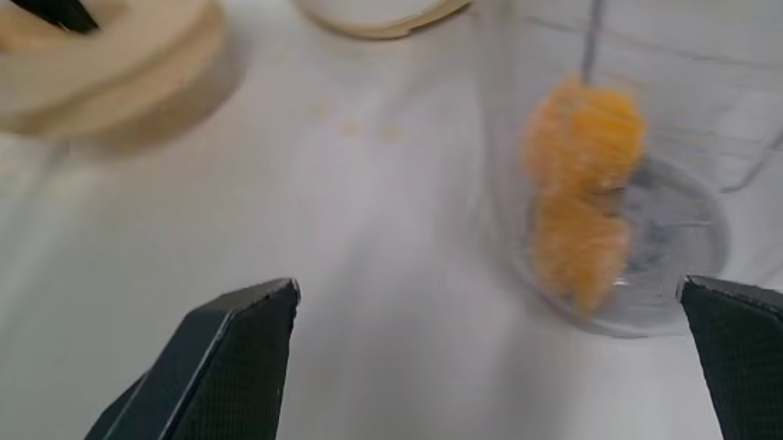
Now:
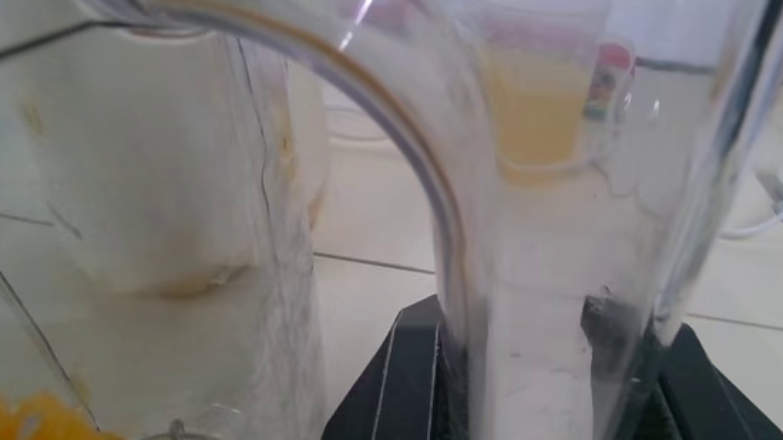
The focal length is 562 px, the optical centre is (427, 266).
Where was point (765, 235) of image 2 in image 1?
out of view
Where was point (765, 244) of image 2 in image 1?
out of view
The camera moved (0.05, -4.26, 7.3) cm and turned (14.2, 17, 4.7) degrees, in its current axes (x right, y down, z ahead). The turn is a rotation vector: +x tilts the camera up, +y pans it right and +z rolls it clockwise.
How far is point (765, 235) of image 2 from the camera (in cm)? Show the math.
Same point in image 1: out of view, so can't triangulate
Estimated depth ≈ 33.3 cm
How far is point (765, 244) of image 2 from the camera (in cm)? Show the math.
Same point in image 1: out of view, so can't triangulate
Estimated depth ≈ 32.5 cm
